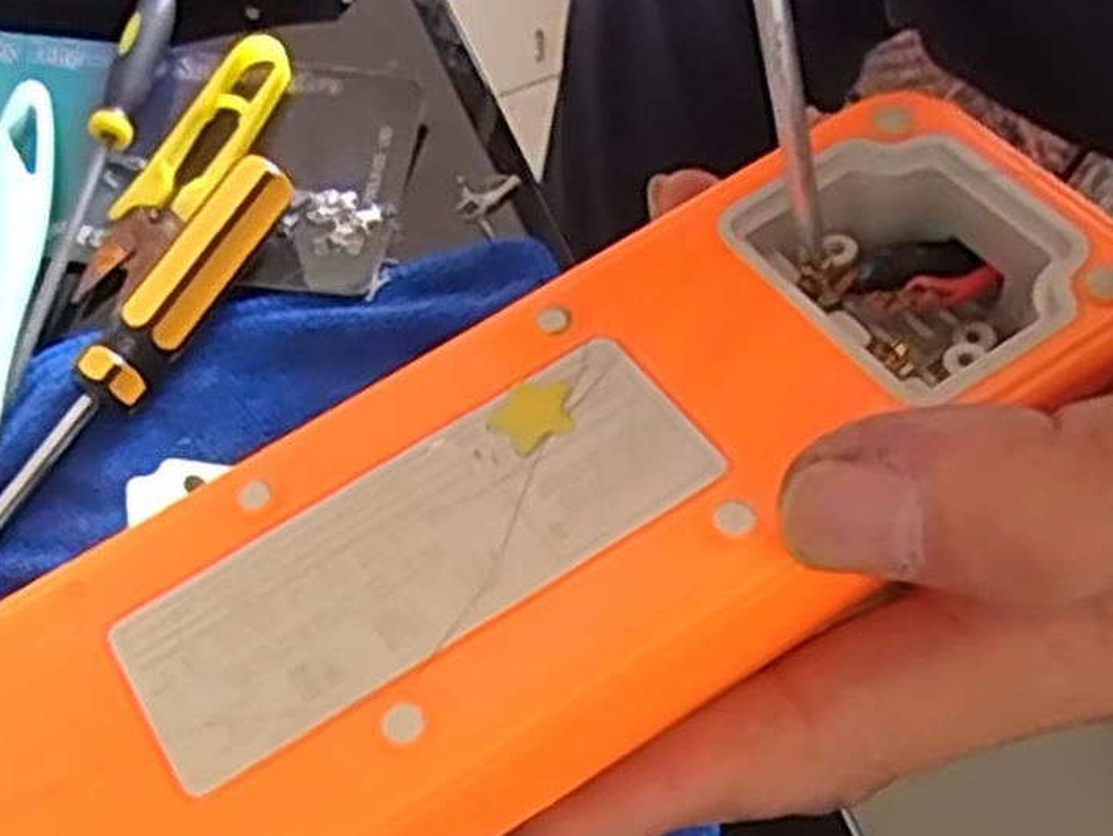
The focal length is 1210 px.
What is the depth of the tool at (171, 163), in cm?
33.9
